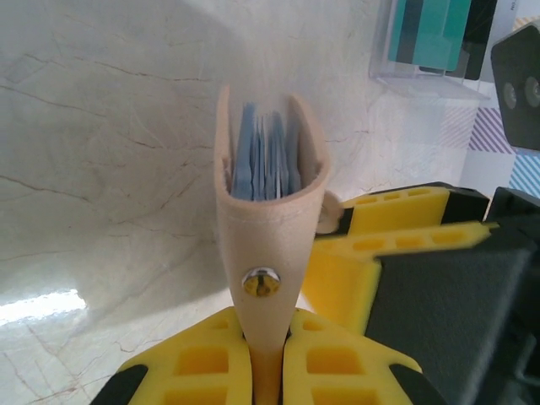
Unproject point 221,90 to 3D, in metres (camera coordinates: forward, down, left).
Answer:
(0.135, -0.046, 0.018)

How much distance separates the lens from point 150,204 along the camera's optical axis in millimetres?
123

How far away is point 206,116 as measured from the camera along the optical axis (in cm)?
13.4

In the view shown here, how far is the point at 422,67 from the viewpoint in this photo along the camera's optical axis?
23.7 centimetres

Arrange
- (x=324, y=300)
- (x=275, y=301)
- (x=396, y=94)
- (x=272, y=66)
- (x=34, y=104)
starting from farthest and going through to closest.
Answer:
(x=396, y=94)
(x=272, y=66)
(x=324, y=300)
(x=34, y=104)
(x=275, y=301)

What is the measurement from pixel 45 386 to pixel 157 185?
0.07 meters

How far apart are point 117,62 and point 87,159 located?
31mm

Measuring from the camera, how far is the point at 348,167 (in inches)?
9.60

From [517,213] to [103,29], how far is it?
0.518 feet

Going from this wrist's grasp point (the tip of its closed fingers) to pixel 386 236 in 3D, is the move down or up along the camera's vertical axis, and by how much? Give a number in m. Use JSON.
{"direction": "up", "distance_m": 0.024}

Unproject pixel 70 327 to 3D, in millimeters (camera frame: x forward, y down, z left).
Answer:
(109, 41, 65)

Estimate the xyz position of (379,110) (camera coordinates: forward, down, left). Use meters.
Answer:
(0.266, -0.075, -0.092)

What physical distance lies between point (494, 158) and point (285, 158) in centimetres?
75.1

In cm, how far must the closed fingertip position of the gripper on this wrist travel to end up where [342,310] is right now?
2.6

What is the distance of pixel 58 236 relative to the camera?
0.10 metres

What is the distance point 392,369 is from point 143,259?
0.10m

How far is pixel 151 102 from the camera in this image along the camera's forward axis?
0.11 meters

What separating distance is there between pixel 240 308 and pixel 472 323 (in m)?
0.07

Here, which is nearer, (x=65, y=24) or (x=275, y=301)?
(x=275, y=301)

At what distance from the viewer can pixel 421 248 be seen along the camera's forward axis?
9.7cm

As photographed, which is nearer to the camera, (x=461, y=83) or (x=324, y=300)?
(x=324, y=300)

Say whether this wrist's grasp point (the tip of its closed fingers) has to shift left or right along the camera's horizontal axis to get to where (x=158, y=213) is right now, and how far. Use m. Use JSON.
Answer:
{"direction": "left", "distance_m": 0.042}

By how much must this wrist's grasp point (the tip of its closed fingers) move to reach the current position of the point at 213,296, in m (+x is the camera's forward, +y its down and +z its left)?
(0.068, 0.010, 0.026)

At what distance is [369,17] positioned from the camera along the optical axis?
22.0 cm

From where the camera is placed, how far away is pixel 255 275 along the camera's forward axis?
0.06m

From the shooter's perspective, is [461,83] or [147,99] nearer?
[147,99]

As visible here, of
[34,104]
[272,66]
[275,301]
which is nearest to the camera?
[275,301]
